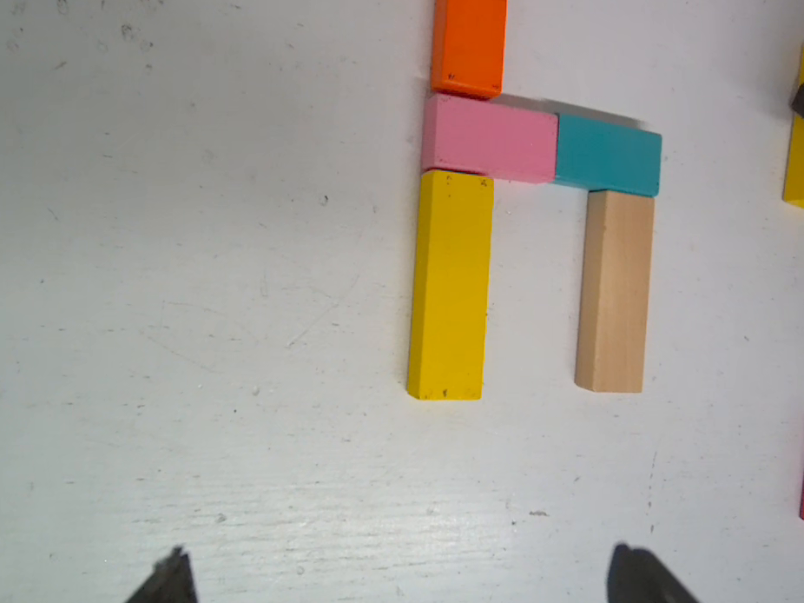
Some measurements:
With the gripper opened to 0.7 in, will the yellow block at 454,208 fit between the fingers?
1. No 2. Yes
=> 1
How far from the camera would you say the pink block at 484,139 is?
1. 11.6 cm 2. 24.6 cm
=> 2
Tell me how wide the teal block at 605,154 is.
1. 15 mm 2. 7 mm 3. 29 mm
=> 3
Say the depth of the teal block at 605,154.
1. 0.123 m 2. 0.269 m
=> 2
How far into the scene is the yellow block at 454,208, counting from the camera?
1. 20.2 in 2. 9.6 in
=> 2
